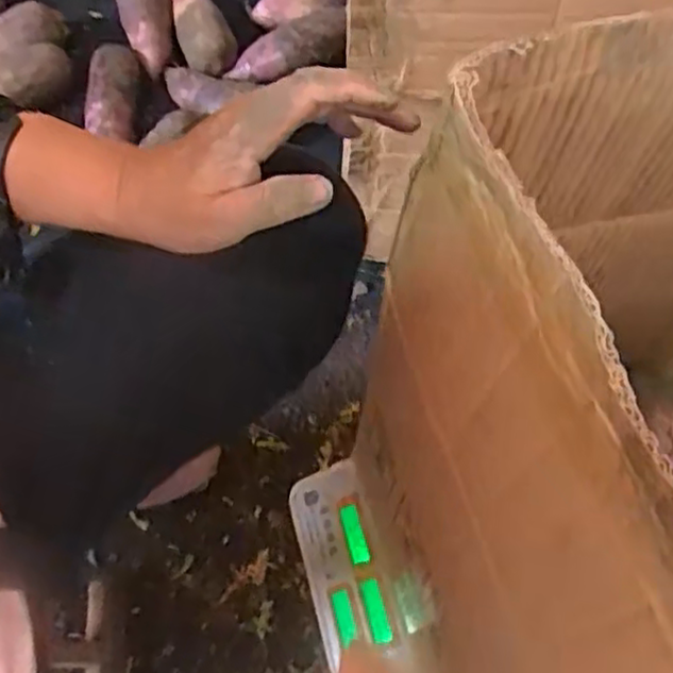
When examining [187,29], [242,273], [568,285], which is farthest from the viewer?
[187,29]

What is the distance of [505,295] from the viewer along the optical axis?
0.31 m

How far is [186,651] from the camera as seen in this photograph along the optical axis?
0.71 m

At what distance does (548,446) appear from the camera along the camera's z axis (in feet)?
0.98

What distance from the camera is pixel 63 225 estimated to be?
37.5cm

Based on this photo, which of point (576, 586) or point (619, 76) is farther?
point (619, 76)

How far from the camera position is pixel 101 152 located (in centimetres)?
36.4

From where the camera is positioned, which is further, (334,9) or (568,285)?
(334,9)

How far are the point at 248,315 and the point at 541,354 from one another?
19.1 centimetres

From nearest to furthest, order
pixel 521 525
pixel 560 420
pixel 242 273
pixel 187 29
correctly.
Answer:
1. pixel 560 420
2. pixel 521 525
3. pixel 242 273
4. pixel 187 29

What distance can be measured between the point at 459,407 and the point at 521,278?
11.1 centimetres

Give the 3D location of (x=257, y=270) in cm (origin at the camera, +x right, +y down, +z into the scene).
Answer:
(-4.5, -3.8, 42.6)

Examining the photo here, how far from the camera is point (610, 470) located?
10.09 inches

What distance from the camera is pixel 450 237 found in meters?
0.35

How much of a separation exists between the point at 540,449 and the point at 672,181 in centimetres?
22.1

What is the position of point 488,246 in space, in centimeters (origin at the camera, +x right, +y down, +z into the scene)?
(6.4, -3.8, 31.0)

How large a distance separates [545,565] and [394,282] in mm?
181

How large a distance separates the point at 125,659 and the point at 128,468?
0.33 m

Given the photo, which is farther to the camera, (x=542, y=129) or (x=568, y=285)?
(x=542, y=129)

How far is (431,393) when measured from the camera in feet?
1.38

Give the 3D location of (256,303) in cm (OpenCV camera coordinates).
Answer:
(-4.5, -1.9, 42.6)

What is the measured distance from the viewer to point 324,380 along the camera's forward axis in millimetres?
842
